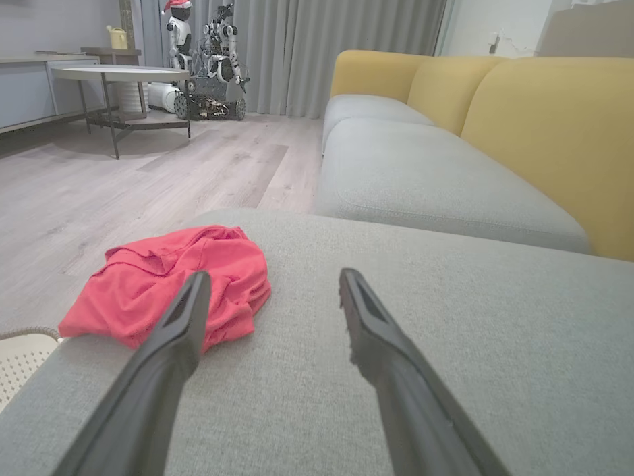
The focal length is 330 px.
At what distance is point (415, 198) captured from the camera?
74.6cm

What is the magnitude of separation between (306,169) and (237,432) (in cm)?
191.9

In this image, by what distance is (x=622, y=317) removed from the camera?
0.38 m

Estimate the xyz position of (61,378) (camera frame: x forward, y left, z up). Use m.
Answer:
(0.239, 0.211, -0.116)

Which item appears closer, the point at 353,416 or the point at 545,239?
the point at 353,416

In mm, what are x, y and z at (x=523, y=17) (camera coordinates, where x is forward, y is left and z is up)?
(1906, -1103, 1184)

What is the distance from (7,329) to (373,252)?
87.1cm

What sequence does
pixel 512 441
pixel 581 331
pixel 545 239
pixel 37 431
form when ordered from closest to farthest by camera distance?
pixel 37 431
pixel 512 441
pixel 581 331
pixel 545 239

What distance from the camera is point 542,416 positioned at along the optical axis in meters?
0.26

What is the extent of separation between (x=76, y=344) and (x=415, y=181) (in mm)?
732

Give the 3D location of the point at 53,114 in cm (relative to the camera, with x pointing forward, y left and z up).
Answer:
(192.8, 170.1, 81.2)

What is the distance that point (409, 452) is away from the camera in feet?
0.20

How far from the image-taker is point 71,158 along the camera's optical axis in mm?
1752

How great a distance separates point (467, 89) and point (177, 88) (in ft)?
8.32

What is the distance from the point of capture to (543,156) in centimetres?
102.2

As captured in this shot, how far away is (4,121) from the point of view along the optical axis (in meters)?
1.59

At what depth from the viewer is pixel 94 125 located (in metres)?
2.49

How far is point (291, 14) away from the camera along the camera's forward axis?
3375mm

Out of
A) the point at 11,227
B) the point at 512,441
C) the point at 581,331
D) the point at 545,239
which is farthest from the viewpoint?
the point at 11,227

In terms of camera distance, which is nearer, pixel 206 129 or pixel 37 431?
pixel 37 431

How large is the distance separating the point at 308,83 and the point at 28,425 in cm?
392.4

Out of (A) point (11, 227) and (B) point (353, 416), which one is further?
(A) point (11, 227)

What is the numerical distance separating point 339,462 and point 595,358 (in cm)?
26.4
